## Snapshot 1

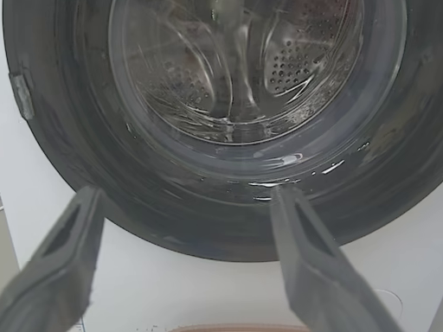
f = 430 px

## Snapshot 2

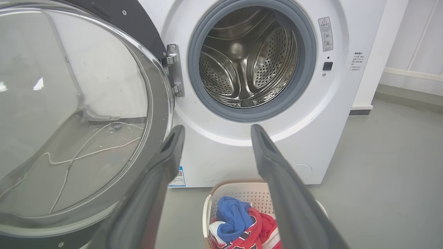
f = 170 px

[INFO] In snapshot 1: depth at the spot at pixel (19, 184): 51.0 cm
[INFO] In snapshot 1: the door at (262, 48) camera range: 49.9 cm
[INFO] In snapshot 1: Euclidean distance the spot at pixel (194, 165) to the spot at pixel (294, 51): 17.8 cm
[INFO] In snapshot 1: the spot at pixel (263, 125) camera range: 54.3 cm
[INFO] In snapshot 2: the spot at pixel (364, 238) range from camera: 50.8 cm
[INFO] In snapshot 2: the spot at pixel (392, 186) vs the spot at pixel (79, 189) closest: The spot at pixel (79, 189)
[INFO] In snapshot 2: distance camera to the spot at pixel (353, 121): 110.6 cm
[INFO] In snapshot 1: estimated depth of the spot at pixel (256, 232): 50.9 cm
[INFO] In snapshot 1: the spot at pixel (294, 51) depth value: 50.2 cm
